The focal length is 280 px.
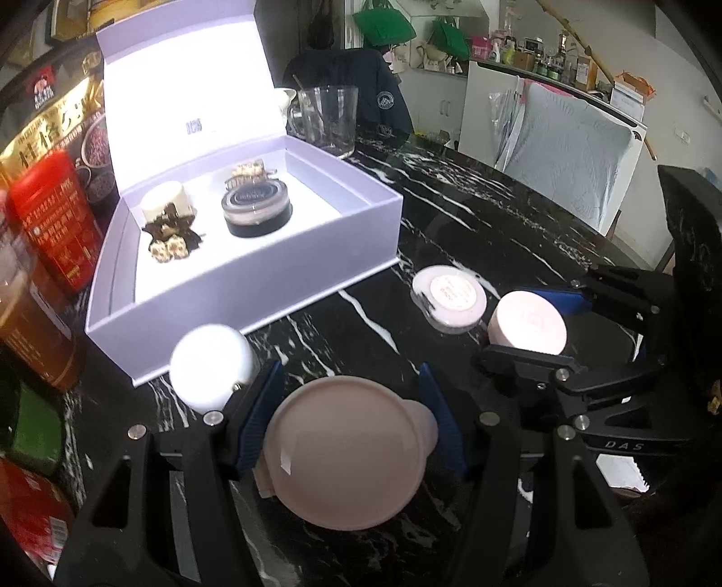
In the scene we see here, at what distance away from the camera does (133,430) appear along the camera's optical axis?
0.06 meters

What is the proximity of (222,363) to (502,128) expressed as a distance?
1.86 metres

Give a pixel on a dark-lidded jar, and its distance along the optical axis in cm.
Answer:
[257, 208], 22.5 cm

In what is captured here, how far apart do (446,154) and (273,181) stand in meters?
0.32

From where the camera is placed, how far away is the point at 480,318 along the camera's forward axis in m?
0.17

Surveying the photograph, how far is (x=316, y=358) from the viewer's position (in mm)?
163

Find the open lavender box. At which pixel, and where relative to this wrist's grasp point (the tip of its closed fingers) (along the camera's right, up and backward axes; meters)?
[253, 271], offset (-0.056, 0.045, -0.019)

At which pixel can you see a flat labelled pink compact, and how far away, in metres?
(449, 298), 0.180 metres

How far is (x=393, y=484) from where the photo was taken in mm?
73

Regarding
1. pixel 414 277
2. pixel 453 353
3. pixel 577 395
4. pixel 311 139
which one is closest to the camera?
pixel 577 395

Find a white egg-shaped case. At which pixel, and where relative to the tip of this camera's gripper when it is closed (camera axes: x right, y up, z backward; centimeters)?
(210, 366), offset (-6.8, -0.3, 1.3)

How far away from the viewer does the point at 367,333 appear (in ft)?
0.58

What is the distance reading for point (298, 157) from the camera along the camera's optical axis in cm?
29.9

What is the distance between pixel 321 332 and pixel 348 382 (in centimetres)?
8.2

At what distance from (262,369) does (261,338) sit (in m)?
0.07

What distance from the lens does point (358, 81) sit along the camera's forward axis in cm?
57.6

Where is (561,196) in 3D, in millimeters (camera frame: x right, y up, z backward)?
(729, 325, -724)

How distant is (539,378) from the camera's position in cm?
10.5

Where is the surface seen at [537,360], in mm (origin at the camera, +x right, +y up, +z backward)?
(90, -34, -110)

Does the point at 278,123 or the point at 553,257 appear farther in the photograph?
the point at 278,123

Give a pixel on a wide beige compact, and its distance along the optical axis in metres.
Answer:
(345, 454), 0.081 metres

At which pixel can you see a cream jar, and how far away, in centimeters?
(164, 203), 21.5 centimeters

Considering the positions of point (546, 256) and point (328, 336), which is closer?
point (328, 336)
